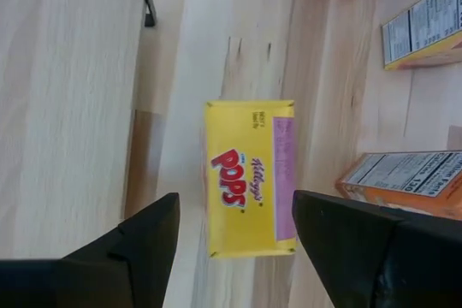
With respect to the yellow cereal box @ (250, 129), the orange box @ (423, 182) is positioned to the right in the frame.
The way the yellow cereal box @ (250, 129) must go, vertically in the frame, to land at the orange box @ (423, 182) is down.
